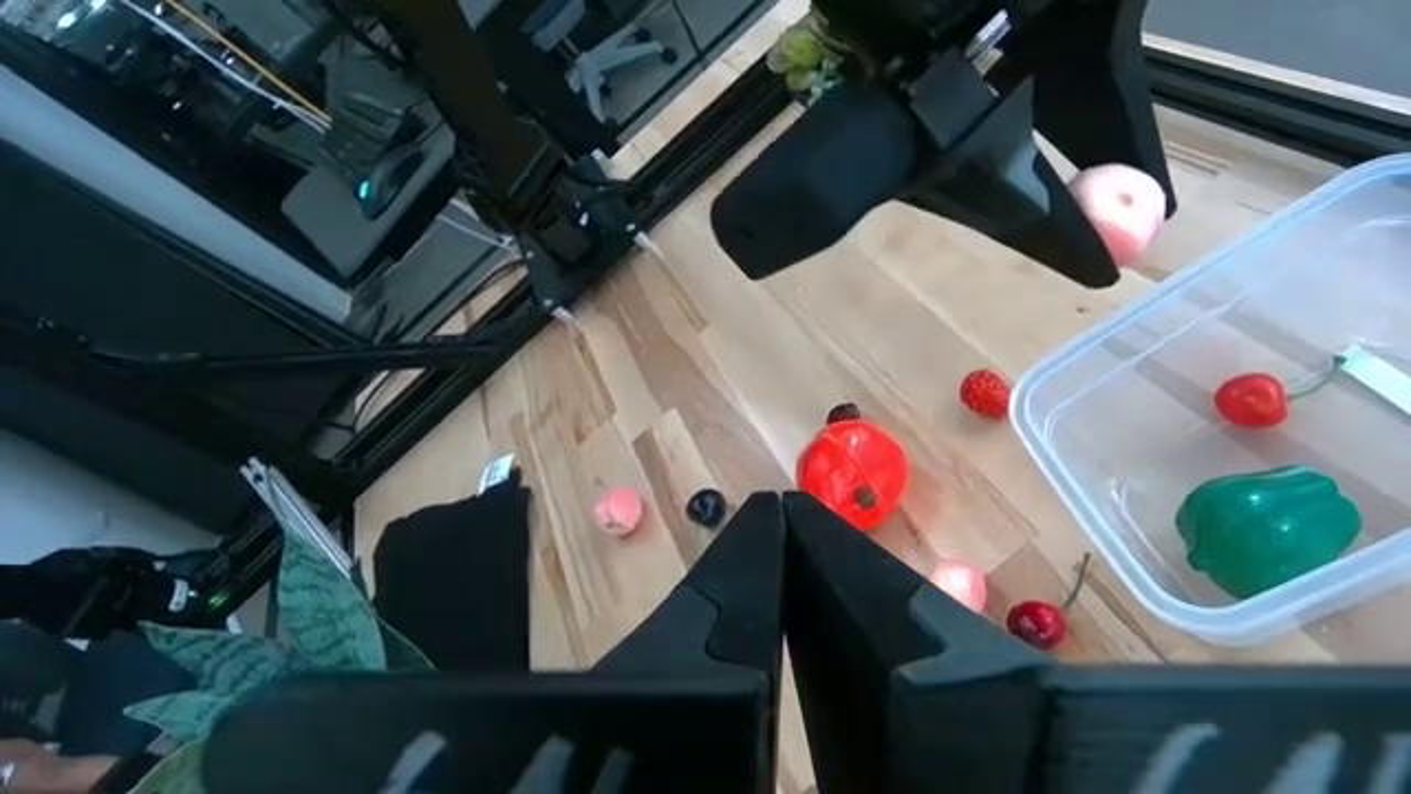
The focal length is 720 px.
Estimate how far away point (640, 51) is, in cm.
329.9
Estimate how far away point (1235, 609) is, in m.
0.22
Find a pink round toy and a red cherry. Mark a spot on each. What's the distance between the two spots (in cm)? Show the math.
Pink round toy: pixel (1118, 195), depth: about 21.3 cm
Red cherry: pixel (1251, 398), depth: about 30.7 cm
Difference across the image: about 12.6 cm
Depth difference = 30.7 - 21.3 = 9.4 cm
Straight-line distance = sqrt(difference across the image^2 + depth difference^2) = sqrt(12.6^2 + 9.4^2) = 15.7 cm
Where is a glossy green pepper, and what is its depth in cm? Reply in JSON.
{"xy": [1266, 521], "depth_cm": 26.0}
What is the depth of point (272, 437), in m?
0.69
